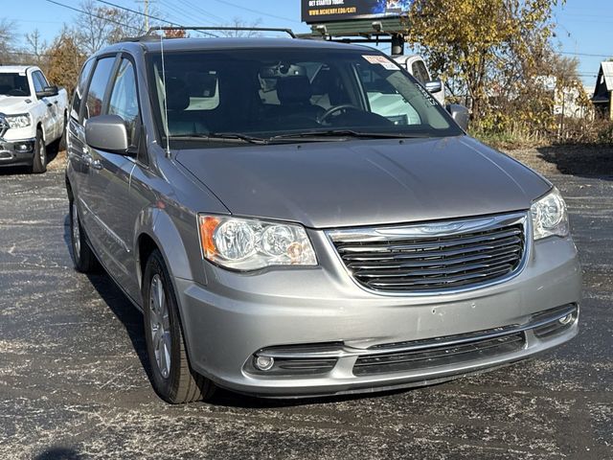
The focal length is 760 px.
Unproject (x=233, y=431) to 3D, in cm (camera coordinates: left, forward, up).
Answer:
(34, 356, -95)

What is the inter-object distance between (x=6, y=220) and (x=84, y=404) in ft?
19.7

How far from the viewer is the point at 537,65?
56.7ft

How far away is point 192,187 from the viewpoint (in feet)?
11.6

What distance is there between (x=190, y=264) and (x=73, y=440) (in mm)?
1013

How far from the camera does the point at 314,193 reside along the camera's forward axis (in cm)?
343

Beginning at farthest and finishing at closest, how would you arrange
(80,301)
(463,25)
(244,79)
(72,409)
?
(463,25), (80,301), (244,79), (72,409)

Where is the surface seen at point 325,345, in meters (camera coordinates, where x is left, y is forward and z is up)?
(-0.08, 3.21, -0.49)

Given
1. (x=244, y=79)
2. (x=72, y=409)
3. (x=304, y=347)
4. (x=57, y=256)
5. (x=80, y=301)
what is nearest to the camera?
(x=304, y=347)

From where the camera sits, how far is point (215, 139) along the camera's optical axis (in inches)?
163

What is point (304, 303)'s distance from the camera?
10.3ft

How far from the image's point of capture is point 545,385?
4.09 metres

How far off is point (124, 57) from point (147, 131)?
3.81 ft

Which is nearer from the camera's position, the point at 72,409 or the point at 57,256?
the point at 72,409

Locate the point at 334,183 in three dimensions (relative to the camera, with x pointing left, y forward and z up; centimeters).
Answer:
(-13, 354, 22)

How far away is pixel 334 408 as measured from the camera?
12.4ft

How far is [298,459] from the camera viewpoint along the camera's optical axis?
3.29 m

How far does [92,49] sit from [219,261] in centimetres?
4656

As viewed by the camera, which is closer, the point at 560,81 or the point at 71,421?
the point at 71,421

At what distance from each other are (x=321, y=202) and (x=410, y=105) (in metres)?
1.85

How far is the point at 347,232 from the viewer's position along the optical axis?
324 centimetres

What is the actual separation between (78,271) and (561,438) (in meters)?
4.62
